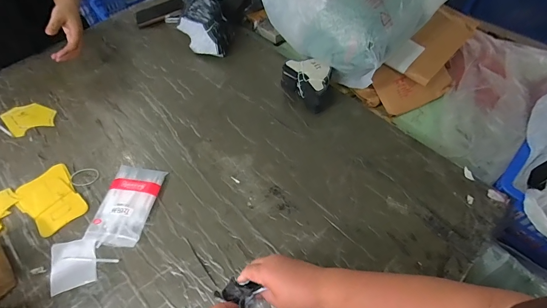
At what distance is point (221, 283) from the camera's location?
0.568 metres

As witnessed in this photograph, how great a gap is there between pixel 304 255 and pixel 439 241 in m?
0.269

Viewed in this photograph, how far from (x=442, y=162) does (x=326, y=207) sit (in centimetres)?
28.9

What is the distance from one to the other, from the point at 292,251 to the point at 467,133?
557 mm

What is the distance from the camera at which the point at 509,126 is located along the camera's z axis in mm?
760

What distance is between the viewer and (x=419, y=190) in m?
0.657

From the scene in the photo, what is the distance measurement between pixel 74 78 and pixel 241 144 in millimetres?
527

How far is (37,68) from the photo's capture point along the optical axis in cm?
84.7

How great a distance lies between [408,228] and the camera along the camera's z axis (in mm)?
610

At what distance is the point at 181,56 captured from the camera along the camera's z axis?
888 mm

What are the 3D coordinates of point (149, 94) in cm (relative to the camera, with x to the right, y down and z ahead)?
(-34.0, -16.3, 82.1)

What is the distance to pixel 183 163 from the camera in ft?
2.321

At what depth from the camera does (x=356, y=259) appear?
585mm

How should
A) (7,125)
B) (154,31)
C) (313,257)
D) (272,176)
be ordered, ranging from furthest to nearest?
(154,31), (7,125), (272,176), (313,257)

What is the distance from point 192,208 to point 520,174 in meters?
0.755

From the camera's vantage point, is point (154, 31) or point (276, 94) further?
point (154, 31)

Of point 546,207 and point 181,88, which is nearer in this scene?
point 546,207

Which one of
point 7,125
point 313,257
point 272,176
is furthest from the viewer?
point 7,125

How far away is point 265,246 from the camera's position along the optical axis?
601mm

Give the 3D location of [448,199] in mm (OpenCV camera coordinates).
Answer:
(377, 97, 647)

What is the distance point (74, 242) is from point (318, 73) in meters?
0.642

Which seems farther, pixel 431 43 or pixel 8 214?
pixel 431 43

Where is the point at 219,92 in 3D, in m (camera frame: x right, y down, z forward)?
(-0.147, -0.167, 0.816)
